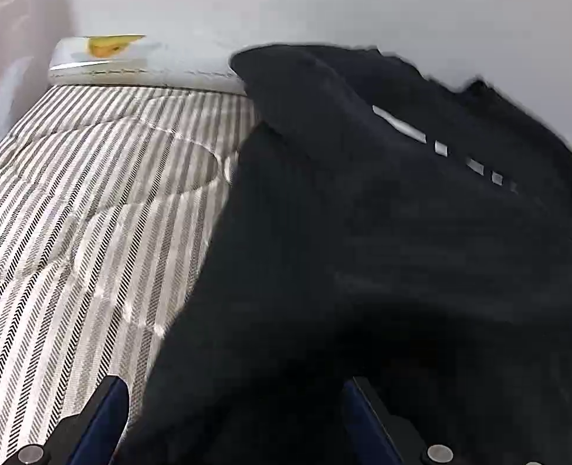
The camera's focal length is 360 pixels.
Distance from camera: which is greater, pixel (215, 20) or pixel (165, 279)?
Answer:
I'd go with pixel (215, 20).
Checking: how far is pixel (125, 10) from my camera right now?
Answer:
About 31.6 centimeters.
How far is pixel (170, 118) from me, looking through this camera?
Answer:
Approximately 27.2 centimeters.
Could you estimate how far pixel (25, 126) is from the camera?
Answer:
I'd estimate 22.6 centimeters.
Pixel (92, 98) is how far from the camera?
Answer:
Roughly 27.5 centimeters from the viewpoint.
